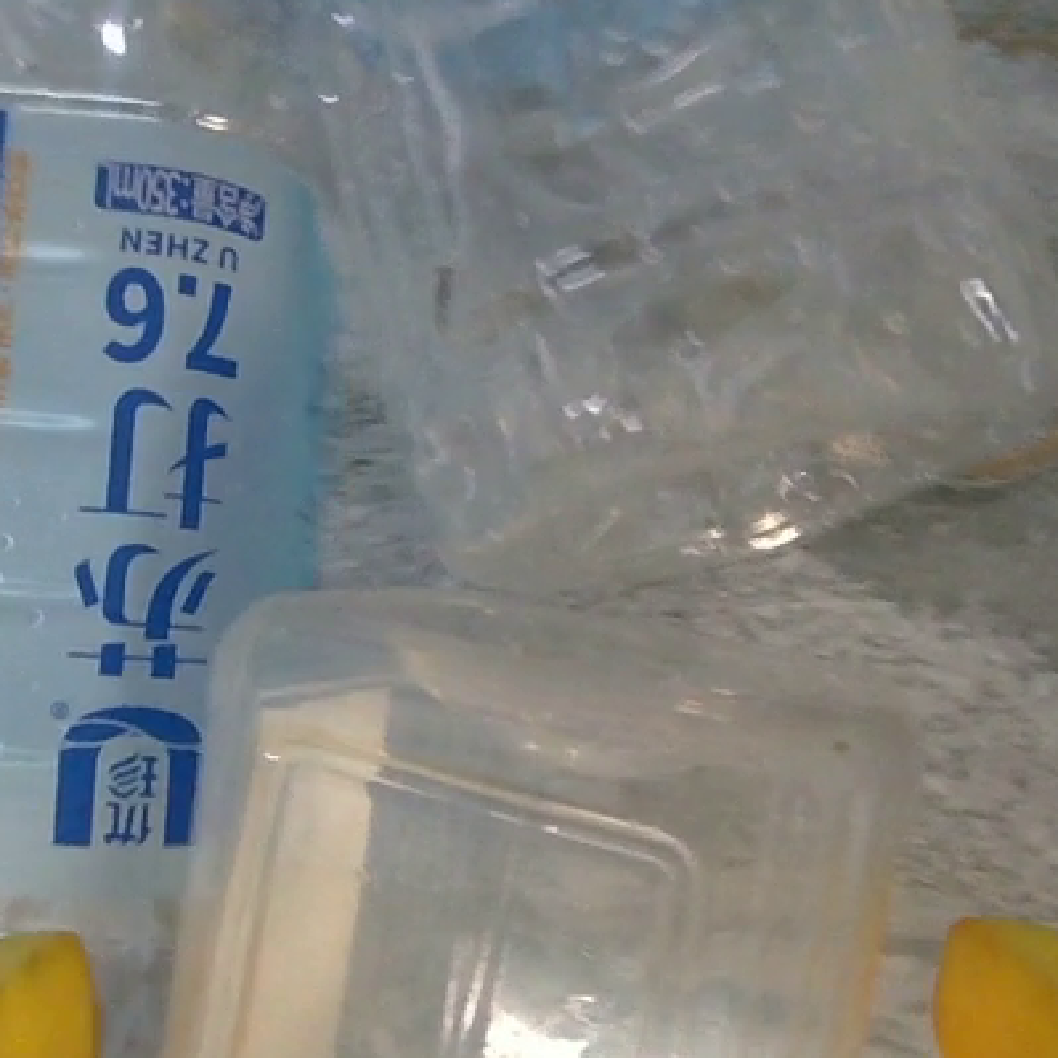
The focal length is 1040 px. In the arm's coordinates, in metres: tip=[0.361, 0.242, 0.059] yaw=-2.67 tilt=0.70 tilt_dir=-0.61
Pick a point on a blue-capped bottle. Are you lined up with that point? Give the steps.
Blue-capped bottle: pixel (46, 346)
Spot straight below the gripper: (629, 920)
Error right in the picture ≈ -0.041 m
Error up in the picture ≈ 0.060 m
Picture right, in the arm's axes = (cos(yaw), sin(yaw)) = (cos(-2.67), sin(-2.67)) = (-0.891, -0.454)
Picture up, in the arm's axes = (-sin(yaw), cos(yaw)) = (0.454, -0.891)
Move = error right * picture right + error up * picture up = -0.041 * (-0.891, -0.454) + 0.060 * (0.454, -0.891) = (0.064, -0.035) m
Goal = tip + move = (0.361, 0.242) + (0.064, -0.035) = (0.425, 0.207) m
Length of the move = sqrt(0.064^2 + (-0.035)^2) = 0.073 m
Lined up (within 0.02 m)? 0.073 >= 0.02, so no
